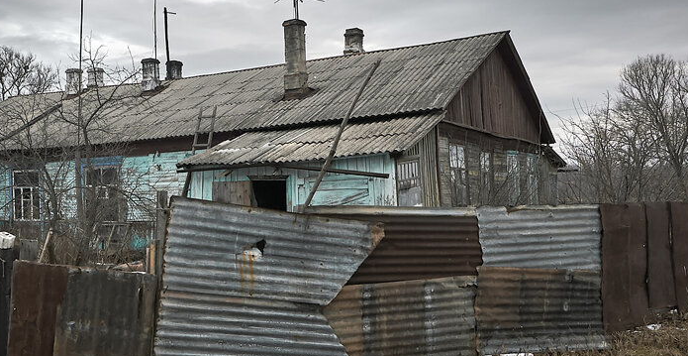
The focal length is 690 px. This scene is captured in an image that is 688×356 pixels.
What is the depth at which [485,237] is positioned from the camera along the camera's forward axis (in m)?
6.89

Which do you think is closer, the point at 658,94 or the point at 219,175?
the point at 219,175

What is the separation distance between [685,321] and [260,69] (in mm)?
16230

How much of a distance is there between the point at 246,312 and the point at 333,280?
82cm

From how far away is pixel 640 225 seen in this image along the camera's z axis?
7.88 meters

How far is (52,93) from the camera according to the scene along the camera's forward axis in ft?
80.6

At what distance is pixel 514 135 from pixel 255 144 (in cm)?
767

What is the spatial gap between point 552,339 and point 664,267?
6.29ft

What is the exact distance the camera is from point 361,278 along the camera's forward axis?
623 centimetres

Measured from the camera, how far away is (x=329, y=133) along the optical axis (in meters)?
15.4

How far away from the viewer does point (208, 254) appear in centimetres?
560

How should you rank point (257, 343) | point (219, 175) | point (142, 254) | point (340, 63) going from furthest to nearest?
point (340, 63), point (219, 175), point (142, 254), point (257, 343)

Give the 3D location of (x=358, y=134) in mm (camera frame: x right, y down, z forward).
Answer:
(309, -960, 15102)

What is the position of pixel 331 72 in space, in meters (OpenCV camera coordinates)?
(-0.39, -3.03, 19.75)

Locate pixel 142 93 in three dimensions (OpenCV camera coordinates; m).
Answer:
(-6.34, -2.64, 21.10)

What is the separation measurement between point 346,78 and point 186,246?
13.7 meters

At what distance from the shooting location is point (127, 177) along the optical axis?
18.1 meters

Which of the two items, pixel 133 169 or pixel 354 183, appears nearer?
pixel 354 183

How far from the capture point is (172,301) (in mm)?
5445

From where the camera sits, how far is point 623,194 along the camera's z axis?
14.3 m

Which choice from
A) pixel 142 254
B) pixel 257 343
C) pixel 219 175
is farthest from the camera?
pixel 219 175

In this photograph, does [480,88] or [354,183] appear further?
[480,88]

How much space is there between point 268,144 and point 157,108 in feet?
22.4
